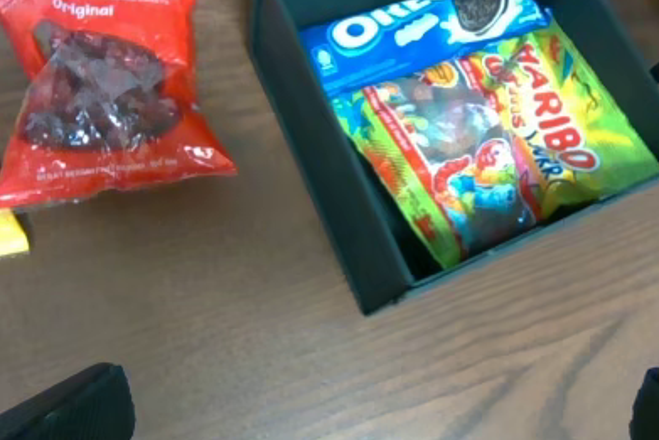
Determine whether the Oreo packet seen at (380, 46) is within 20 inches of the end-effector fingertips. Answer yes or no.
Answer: Yes
